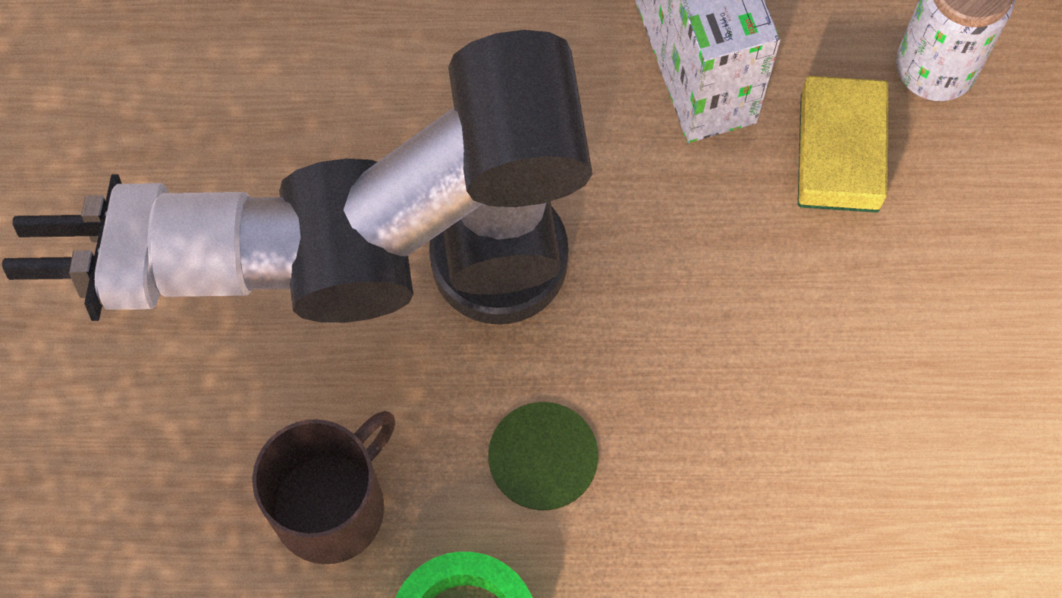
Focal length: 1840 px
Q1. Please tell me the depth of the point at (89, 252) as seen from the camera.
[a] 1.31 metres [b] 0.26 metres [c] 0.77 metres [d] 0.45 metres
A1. [a] 1.31 metres

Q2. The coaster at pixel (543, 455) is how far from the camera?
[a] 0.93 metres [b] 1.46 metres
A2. [b] 1.46 metres

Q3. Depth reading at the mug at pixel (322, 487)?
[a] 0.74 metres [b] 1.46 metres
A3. [b] 1.46 metres

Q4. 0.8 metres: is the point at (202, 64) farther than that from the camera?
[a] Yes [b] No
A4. [a] Yes

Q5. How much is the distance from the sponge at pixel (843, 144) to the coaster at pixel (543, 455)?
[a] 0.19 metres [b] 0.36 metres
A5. [b] 0.36 metres

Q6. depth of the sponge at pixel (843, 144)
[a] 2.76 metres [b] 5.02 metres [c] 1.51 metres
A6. [c] 1.51 metres

